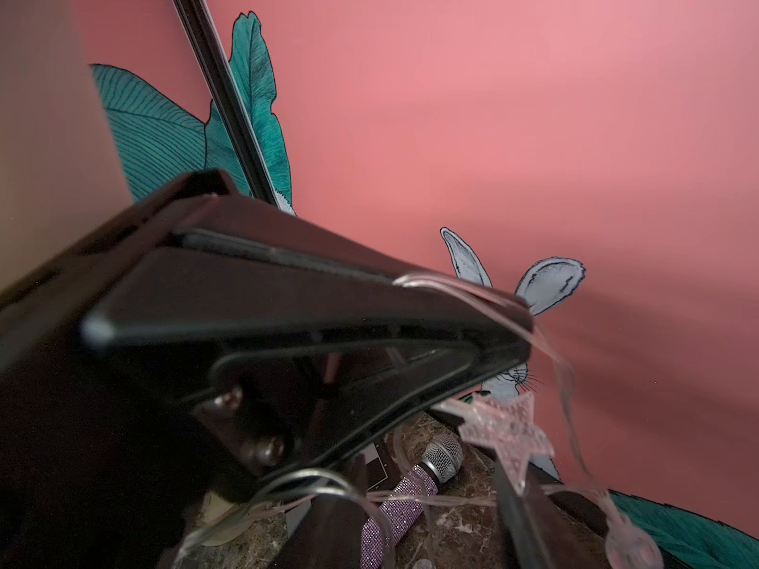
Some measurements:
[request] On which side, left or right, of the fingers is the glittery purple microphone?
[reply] Right.
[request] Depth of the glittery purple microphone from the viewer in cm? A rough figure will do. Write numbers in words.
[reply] Forty centimetres.
